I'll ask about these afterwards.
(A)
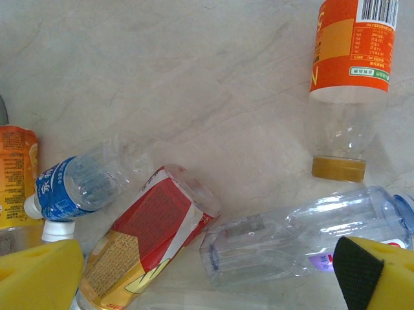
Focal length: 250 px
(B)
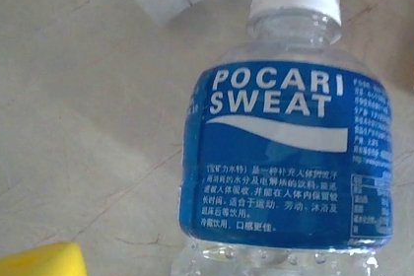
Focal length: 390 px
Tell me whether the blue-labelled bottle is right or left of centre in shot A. Left
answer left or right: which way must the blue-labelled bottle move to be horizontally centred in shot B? Left
